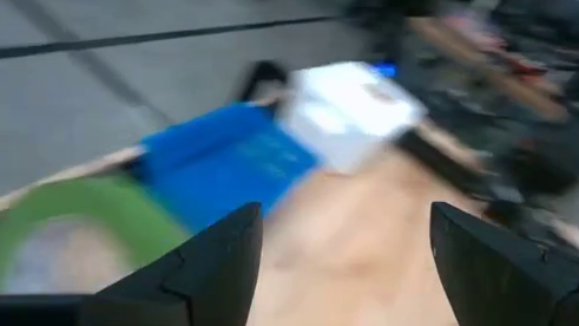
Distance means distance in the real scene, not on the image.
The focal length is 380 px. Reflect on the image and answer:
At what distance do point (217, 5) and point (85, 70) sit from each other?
1.575 m

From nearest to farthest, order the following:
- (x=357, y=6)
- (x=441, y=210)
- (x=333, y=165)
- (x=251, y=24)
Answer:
(x=441, y=210), (x=333, y=165), (x=251, y=24), (x=357, y=6)

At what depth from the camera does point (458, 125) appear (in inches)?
98.90

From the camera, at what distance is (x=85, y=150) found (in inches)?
57.19

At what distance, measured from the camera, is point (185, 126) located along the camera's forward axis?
0.359 m

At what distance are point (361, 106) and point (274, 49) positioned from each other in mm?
2411

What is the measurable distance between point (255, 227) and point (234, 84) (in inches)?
88.08

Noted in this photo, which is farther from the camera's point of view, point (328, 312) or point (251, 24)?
point (251, 24)

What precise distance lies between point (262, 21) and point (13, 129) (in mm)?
2260

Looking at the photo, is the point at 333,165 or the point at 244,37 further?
the point at 244,37

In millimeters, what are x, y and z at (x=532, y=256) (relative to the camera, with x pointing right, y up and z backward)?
(46, -18, -70)

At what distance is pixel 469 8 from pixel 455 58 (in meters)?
0.839

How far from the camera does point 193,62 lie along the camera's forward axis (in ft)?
7.419

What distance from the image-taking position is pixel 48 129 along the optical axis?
1.455m

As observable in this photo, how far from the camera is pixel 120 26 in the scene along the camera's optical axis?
2.208 meters

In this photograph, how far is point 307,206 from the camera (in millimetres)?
439

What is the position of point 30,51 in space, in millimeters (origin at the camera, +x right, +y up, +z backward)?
(-1139, 492, -1727)

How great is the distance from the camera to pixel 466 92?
3.023 m

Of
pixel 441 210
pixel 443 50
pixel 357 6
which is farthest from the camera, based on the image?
pixel 357 6

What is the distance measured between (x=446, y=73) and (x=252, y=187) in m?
3.091

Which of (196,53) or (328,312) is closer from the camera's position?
(328,312)

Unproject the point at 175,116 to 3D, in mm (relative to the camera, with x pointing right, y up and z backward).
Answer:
(-531, 219, -1816)

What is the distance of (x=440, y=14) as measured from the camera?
6.263 ft
